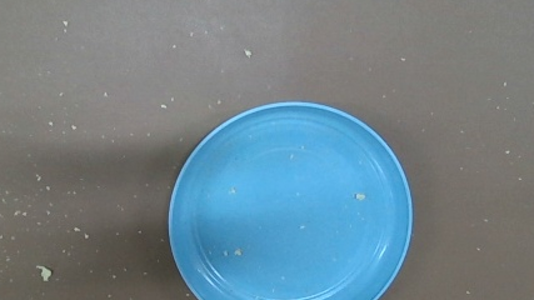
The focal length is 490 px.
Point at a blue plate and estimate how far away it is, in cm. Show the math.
Pixel: (290, 204)
Opposite edges: (169, 219), (412, 219)
Size in the image = 412 - 169 = 243 px
Physical size ≈ 19.9 cm
Depth = focal length × physical size / size in the image = 490 × 19.9 / 243 = 40.1 cm
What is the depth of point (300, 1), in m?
0.39
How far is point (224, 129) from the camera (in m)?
0.39
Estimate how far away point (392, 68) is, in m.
0.40
